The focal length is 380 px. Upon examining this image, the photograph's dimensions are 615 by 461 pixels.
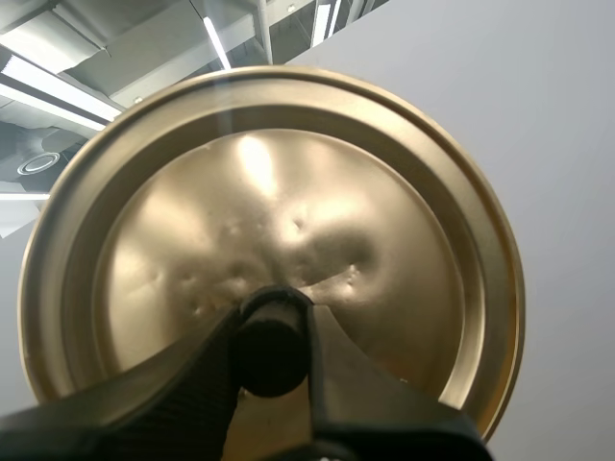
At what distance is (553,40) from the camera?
1.167 feet

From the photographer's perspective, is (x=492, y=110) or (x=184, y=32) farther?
(x=184, y=32)

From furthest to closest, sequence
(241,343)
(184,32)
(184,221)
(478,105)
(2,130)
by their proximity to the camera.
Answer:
(184,32) → (2,130) → (478,105) → (184,221) → (241,343)

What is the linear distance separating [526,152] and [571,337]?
188 mm

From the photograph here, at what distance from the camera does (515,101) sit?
35.5 centimetres

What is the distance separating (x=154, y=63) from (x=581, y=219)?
1.816 meters

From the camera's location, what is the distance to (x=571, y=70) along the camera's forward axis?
0.355m

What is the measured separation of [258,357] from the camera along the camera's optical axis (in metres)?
0.109

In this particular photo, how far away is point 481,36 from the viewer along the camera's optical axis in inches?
13.96

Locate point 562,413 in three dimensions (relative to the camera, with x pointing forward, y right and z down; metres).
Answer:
(0.370, 0.249, 0.184)

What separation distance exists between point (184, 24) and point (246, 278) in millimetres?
1815

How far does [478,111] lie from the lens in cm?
35.3

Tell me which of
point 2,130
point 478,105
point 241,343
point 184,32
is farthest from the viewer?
point 184,32

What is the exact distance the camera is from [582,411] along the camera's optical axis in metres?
0.372

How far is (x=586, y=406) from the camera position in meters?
0.372

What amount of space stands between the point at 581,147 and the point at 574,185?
1.48 inches

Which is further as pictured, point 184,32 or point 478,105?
point 184,32

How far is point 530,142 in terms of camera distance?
1.163ft

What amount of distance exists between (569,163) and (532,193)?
46mm

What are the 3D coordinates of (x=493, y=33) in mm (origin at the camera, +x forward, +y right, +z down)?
(355, 172, -189)

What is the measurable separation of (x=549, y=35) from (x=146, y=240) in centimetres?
40.9

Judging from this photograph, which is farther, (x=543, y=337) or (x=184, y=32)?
(x=184, y=32)

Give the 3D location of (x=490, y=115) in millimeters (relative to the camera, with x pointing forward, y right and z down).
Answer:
(354, 168, -109)
